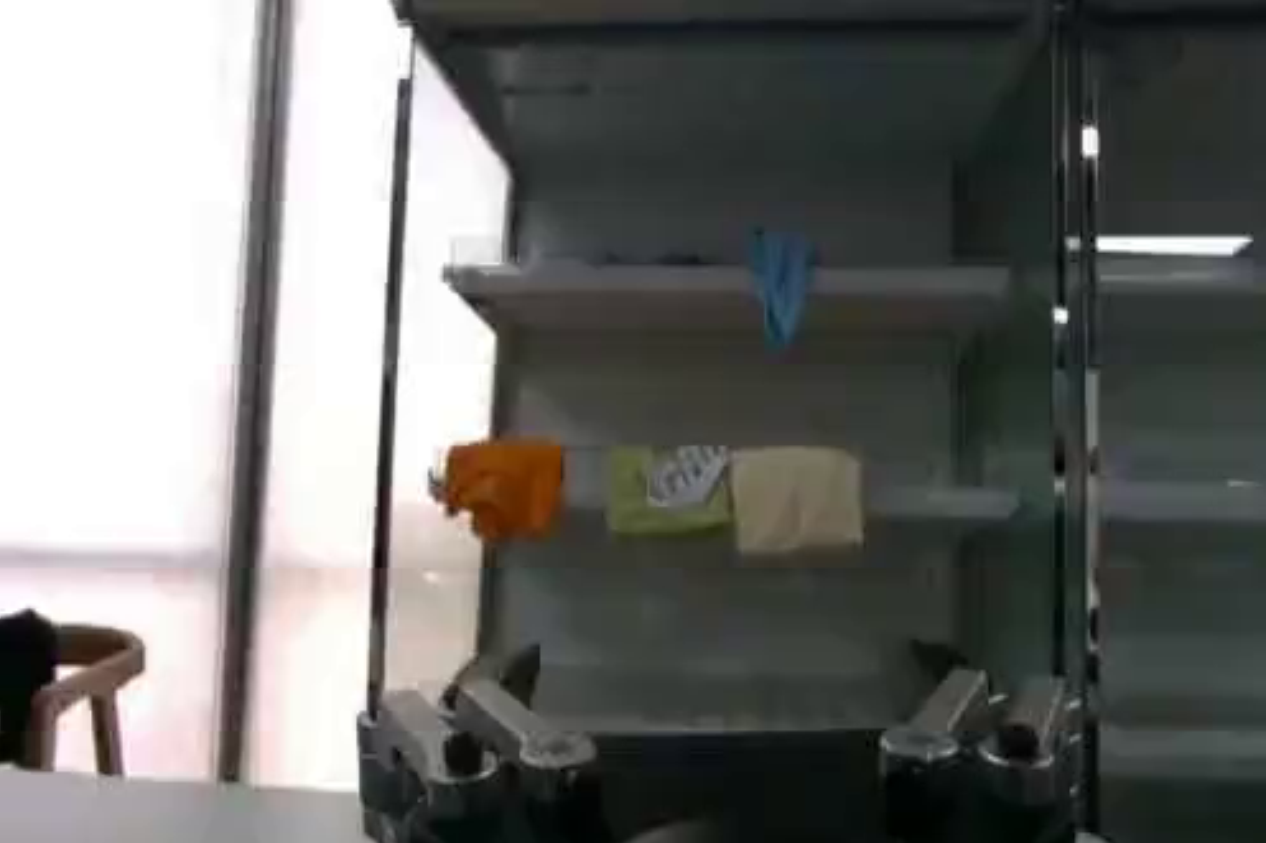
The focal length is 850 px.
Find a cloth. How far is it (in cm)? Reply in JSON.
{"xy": [798, 485], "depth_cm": 126.0}
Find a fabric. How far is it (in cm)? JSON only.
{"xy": [505, 474], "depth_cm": 128.3}
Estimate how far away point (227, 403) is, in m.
2.021
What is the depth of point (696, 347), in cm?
166.4
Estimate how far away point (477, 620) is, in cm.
166.1
